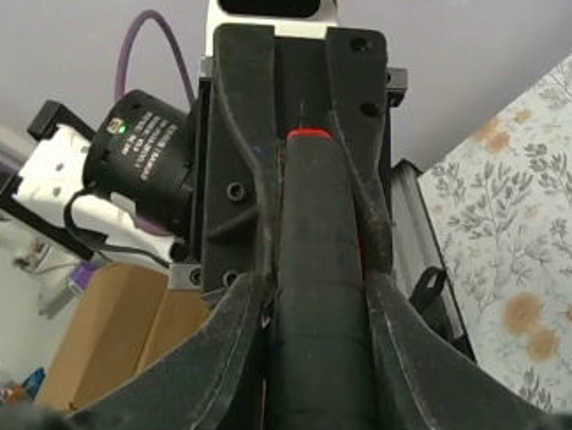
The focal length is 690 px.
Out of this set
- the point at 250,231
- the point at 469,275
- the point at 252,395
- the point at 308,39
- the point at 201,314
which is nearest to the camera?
the point at 252,395

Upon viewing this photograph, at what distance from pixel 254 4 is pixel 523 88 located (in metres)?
0.60

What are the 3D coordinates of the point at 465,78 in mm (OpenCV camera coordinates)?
(206, -156, 778)

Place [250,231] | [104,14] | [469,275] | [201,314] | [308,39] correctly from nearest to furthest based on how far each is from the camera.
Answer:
[250,231] → [308,39] → [469,275] → [104,14] → [201,314]

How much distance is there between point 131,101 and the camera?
32.7 cm

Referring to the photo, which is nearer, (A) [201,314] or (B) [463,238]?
(B) [463,238]

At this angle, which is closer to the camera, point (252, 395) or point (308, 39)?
point (252, 395)

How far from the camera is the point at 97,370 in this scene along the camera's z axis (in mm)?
681

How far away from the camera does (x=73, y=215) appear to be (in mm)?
492

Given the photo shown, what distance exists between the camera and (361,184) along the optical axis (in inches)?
7.17

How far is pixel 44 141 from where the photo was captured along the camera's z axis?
514 millimetres

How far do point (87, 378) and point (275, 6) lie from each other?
19.69 inches

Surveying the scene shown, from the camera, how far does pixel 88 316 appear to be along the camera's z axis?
751mm

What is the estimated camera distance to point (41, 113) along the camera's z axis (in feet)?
1.73

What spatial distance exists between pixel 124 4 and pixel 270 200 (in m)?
0.59

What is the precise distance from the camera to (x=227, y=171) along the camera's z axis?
0.765ft

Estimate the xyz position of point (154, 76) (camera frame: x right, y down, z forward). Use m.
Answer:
(-0.143, -0.151, 0.759)

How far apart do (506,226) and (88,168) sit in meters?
0.46

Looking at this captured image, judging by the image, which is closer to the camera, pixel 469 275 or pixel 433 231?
pixel 469 275

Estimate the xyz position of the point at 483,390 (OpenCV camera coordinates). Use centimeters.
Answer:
(2.4, 2.1, 8.3)

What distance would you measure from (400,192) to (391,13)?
0.709ft

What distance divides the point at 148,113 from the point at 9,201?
23.5cm

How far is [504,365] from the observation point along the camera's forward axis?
57.7 centimetres
